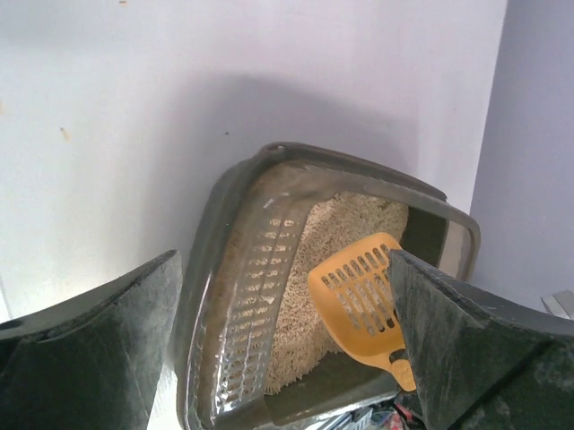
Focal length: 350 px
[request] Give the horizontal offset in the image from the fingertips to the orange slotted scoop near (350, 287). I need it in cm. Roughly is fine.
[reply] Right: 6 cm
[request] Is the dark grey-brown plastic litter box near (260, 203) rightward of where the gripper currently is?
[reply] No
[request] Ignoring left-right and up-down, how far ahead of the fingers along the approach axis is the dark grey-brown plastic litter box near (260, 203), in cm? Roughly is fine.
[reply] Approx. 8 cm
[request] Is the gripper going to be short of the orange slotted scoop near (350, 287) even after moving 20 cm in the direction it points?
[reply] No
